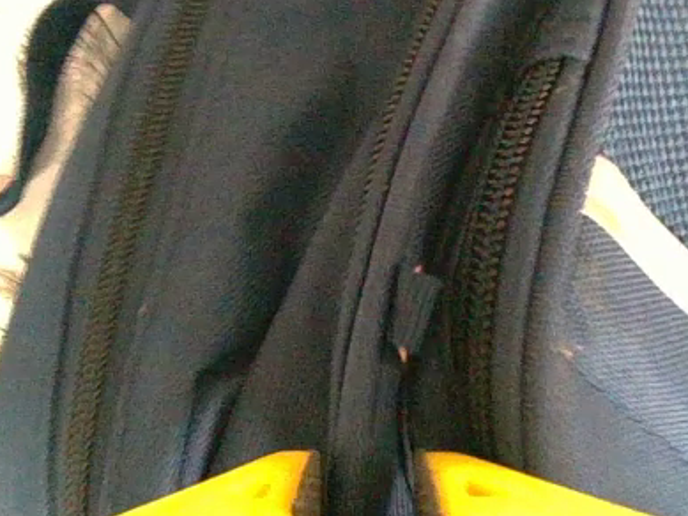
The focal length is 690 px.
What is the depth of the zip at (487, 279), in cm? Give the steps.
Physical size ≈ 4.6 cm
Endpoints: (467, 392), (524, 77)
Apparent size = √((524 - 467)² + (392 - 77)²) = 320 px
Depth = focal length · physical size / apparent size = 690 · 4.6 / 320 = 9.9 cm
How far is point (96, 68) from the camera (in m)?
0.173
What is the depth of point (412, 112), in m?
0.098
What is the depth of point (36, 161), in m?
0.168
